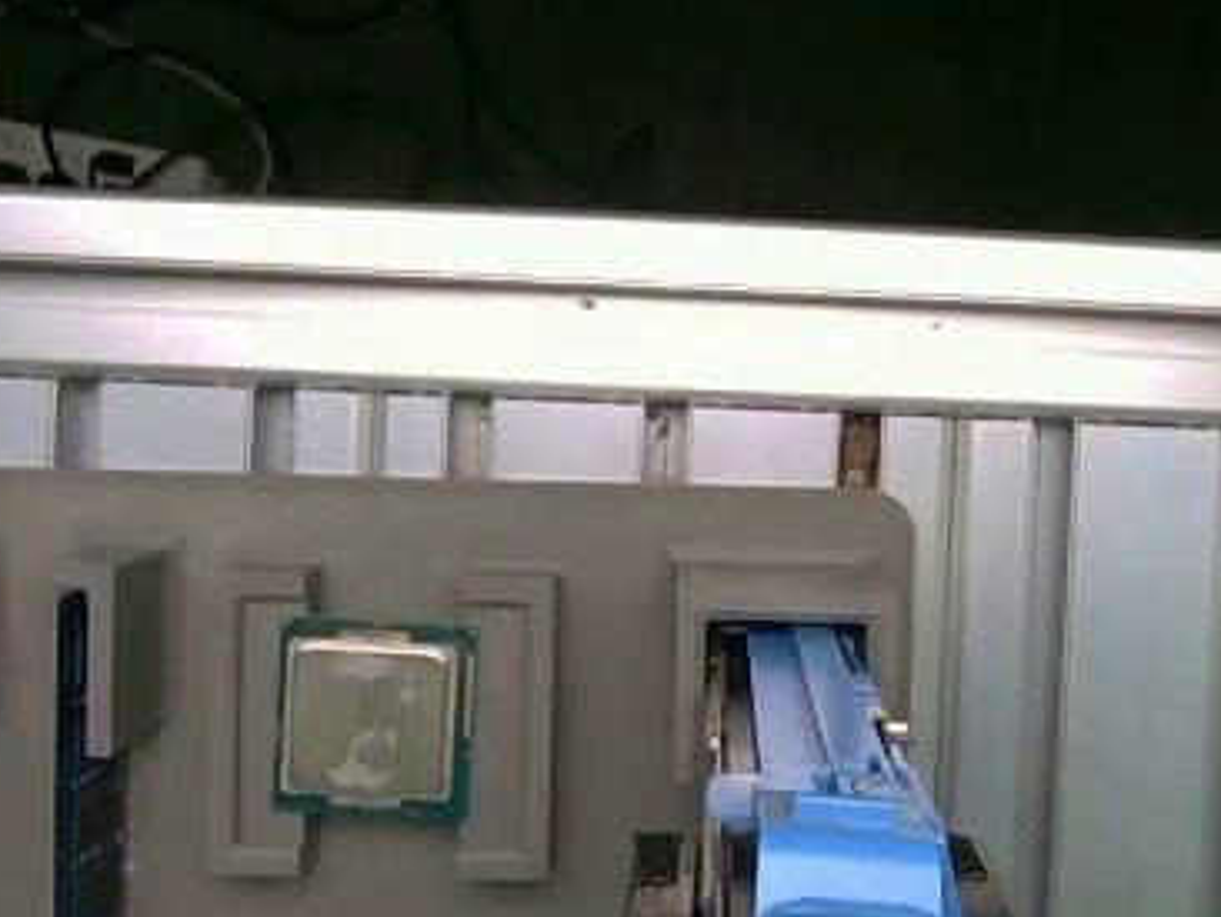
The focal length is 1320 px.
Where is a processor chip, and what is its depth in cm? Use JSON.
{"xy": [375, 718], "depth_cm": 25.0}
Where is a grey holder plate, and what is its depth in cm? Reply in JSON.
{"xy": [782, 565], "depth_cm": 25.3}
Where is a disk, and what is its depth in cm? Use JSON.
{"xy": [852, 881], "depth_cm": 11.8}
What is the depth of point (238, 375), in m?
0.268
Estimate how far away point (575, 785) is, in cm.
26.2
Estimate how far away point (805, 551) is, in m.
0.261
